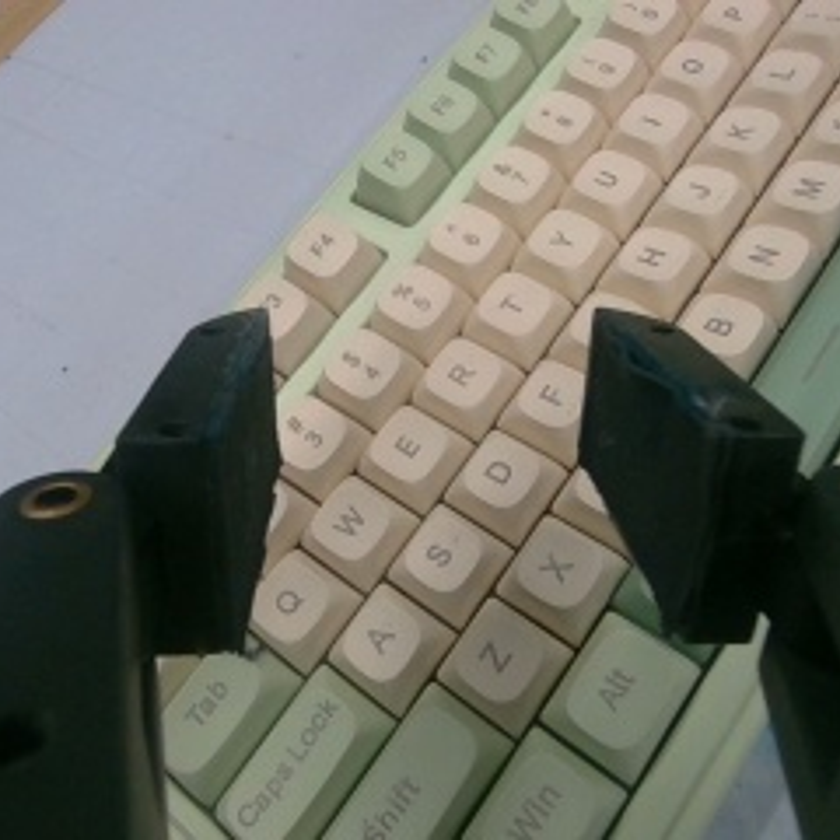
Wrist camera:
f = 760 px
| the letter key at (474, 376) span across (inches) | 0.7 |
